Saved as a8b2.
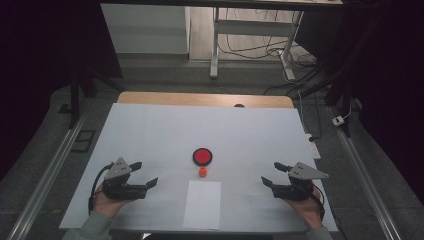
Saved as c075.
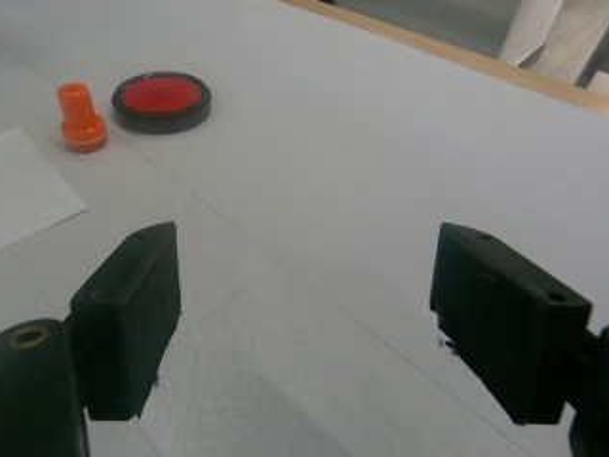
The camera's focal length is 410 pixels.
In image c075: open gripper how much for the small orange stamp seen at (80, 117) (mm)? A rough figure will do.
21 millimeters
